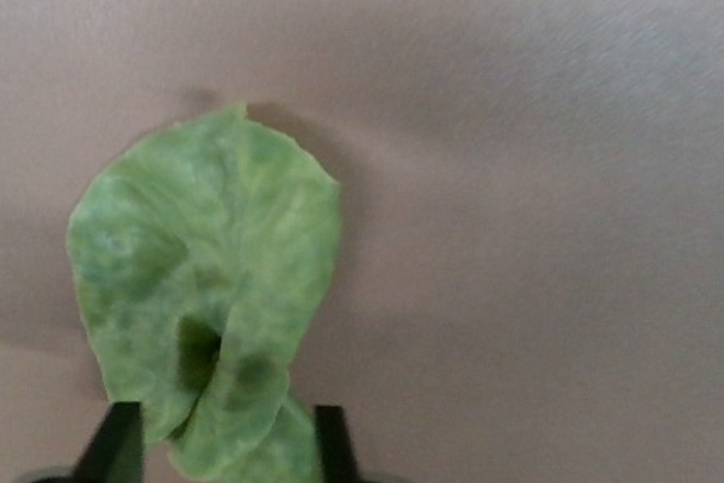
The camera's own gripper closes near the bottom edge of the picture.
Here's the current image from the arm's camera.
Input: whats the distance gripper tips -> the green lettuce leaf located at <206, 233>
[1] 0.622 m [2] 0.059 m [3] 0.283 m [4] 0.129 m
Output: 2
